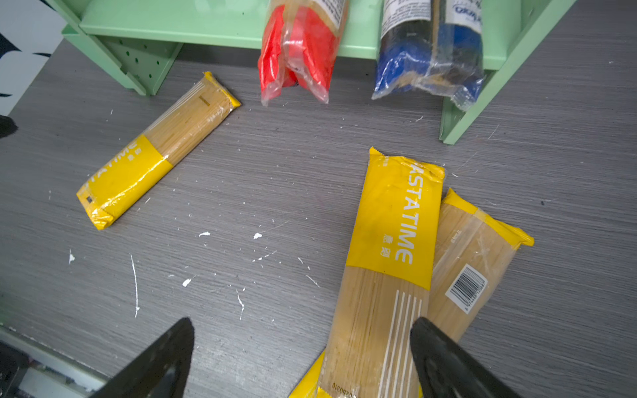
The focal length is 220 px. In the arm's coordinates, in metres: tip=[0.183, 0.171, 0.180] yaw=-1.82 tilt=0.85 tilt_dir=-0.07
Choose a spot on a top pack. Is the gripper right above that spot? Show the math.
Top pack: pixel (389, 241)
Where the gripper would land: (332, 304)
Error right in the image: about 0.064 m
Error up in the image: about 0.058 m
Image right, in the arm's axes = (cos(yaw), sin(yaw)) = (cos(-1.82), sin(-1.82)) = (-0.247, -0.969)
Image up, in the arm's axes = (-sin(yaw), cos(yaw)) = (0.969, -0.247)
Move = error right * image right + error up * image up = 0.064 * (-0.247, -0.969) + 0.058 * (0.969, -0.247) = (0.040, -0.076) m
Goal = tip + move = (0.183, 0.171) + (0.040, -0.076) = (0.223, 0.095) m
Distance to move = sqrt(0.040^2 + (-0.076)^2) = 0.086 m
Lined up (within 0.02 m)? 0.086 >= 0.02, so no
